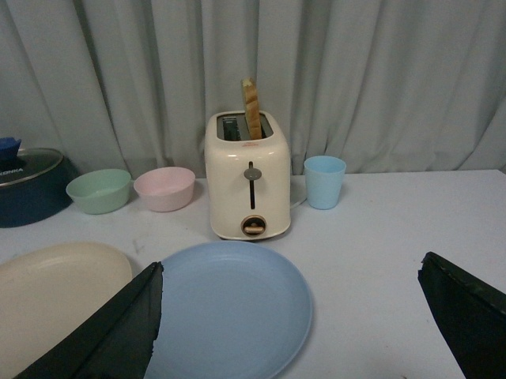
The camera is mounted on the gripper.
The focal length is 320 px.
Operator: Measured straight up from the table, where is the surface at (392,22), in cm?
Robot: 31.3
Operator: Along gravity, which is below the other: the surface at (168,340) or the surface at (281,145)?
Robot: surface at (168,340)
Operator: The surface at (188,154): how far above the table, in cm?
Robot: 7.4
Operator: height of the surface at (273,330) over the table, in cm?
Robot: 0.0
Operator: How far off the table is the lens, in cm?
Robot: 32.9
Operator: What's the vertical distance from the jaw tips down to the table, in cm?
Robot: 26.0
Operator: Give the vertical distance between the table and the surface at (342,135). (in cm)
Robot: 10.9
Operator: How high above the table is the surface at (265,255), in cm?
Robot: 1.7
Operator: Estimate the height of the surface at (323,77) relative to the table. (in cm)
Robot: 22.5
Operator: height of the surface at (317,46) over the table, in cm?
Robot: 27.7
